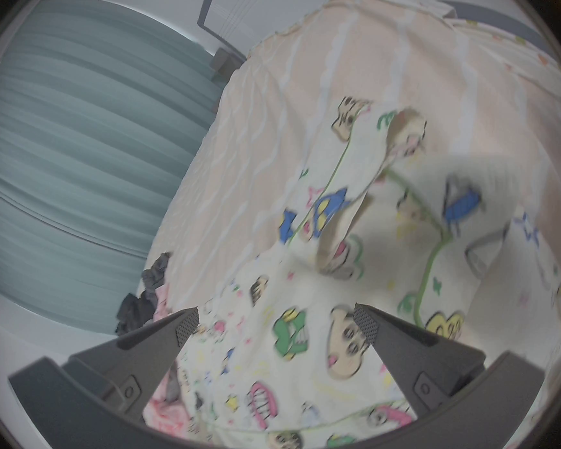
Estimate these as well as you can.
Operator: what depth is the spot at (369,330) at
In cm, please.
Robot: 7.2 centimetres
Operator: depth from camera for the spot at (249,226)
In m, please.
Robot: 0.240 metres
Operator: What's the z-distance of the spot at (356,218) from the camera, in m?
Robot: 0.129 metres
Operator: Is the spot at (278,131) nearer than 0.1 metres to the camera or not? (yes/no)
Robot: no
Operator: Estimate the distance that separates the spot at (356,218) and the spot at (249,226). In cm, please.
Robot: 15.4 centimetres
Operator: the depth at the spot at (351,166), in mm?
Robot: 119 millimetres
